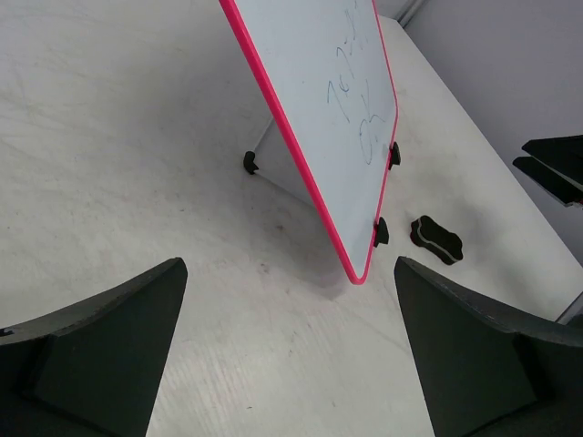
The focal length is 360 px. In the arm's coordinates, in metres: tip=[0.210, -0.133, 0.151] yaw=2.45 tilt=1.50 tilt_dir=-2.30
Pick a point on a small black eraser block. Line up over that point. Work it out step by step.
Small black eraser block: pixel (428, 236)
Where the gripper would land: (200, 349)
Gap right in the image ≈ 0.258 m
Gap up in the image ≈ 0.167 m
Image right, in the arm's axes = (cos(yaw), sin(yaw)) = (cos(2.45), sin(2.45)) = (-0.770, 0.638)
Image up, in the arm's axes = (-sin(yaw), cos(yaw)) = (-0.638, -0.770)
Move = gap right · image right + gap up · image up = 0.258 · (-0.770, 0.638) + 0.167 · (-0.638, -0.770) = (-0.305, 0.036) m
New position = tip + move = (0.210, -0.133) + (-0.305, 0.036) = (-0.095, -0.097) m
Length of the move = √((-0.305)² + 0.036²) = 0.307 m
Lined up before the move (within 0.02 m)? 0.307 ≥ 0.02, so no
